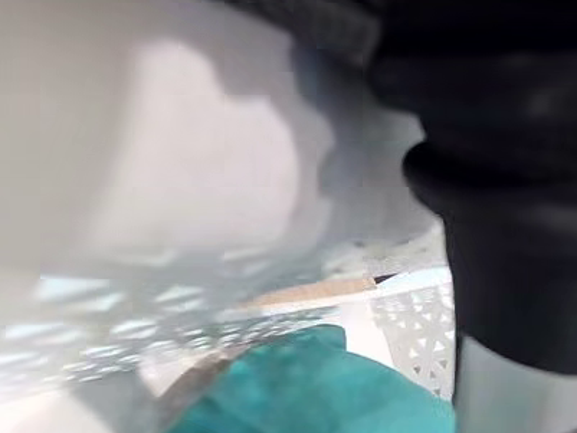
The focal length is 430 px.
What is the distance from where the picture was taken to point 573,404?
0.06 m

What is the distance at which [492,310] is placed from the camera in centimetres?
5.7

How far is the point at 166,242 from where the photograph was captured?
0.06 m

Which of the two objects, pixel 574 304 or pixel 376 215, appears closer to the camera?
pixel 574 304

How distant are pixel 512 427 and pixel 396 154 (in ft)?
0.16

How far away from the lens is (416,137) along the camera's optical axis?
0.07m

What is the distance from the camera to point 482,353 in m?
0.06

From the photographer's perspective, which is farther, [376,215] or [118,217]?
[376,215]

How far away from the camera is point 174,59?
4.6 cm

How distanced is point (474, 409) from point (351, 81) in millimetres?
56

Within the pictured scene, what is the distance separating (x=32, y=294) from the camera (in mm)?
59

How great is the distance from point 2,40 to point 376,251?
0.07 metres

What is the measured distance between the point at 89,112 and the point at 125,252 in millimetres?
17

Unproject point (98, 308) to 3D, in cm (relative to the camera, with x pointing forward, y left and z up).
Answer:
(7.5, 3.2, -1.6)

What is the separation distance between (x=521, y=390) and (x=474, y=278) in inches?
0.81

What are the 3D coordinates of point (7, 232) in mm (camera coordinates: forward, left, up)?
(44, 27, -2)

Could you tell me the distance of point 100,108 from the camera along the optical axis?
0.04 meters

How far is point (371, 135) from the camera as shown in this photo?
0.06 m

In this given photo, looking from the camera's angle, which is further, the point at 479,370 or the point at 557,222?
the point at 479,370

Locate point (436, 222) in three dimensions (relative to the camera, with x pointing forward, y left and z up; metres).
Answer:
(0.085, -0.030, -0.001)

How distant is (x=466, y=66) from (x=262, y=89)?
2.2 centimetres
